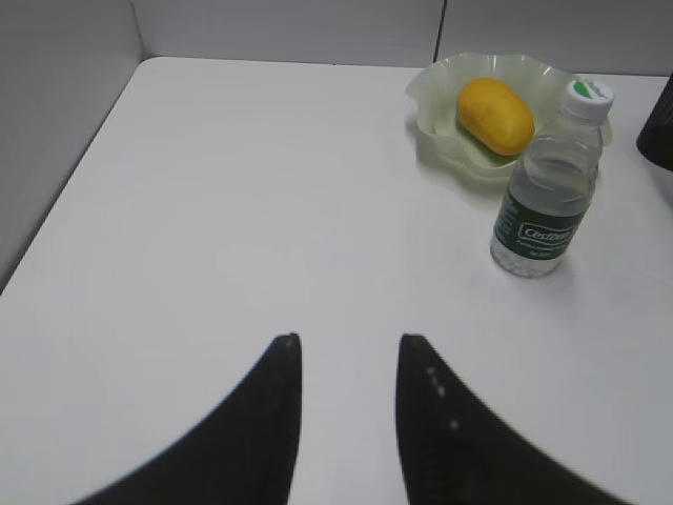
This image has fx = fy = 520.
The width across the bottle at x=552, y=181 works out to 5.8 centimeters.
Looking through the camera, the bottle at x=552, y=181 is about 38.0 centimeters away.
Physically, the bottle at x=552, y=181 is about 16.7 centimeters in length.
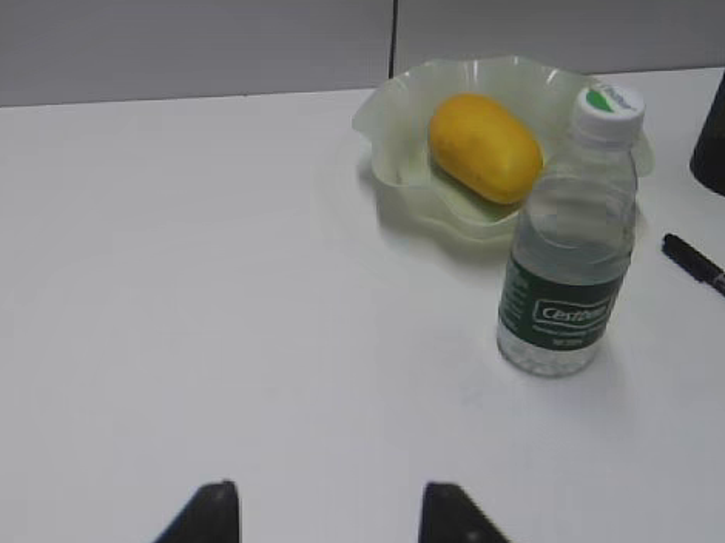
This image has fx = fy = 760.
Looking through the camera, the bottle at x=573, y=247 is about 38.8 centimeters away.
